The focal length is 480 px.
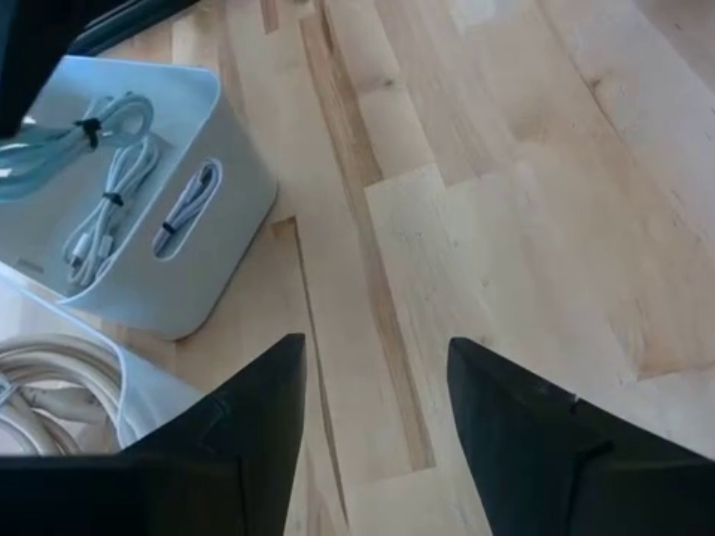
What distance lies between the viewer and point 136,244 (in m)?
0.213

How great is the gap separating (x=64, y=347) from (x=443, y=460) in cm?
19.1

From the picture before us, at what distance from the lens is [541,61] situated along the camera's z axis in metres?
0.283

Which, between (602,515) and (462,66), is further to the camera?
(462,66)

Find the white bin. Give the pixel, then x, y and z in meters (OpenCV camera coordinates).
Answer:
[203, 127], at (-0.075, -0.068, 0.230)

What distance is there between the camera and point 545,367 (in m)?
0.209

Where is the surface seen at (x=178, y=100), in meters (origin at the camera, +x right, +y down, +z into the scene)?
(-0.110, -0.103, 0.290)

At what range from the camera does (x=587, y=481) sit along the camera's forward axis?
5.8 cm

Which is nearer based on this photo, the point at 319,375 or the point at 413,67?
the point at 319,375

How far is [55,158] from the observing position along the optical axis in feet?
0.582

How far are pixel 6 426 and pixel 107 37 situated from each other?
39.0 centimetres

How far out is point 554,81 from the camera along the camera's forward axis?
0.274 meters

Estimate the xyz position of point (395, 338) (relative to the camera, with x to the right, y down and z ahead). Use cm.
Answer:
(1.8, 3.4, 23.6)

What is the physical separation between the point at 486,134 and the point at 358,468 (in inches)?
7.38

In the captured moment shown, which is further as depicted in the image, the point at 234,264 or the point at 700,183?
the point at 234,264

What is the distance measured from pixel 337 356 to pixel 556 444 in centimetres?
18.2

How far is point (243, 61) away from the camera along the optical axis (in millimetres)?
377

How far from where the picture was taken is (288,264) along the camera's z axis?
0.905ft
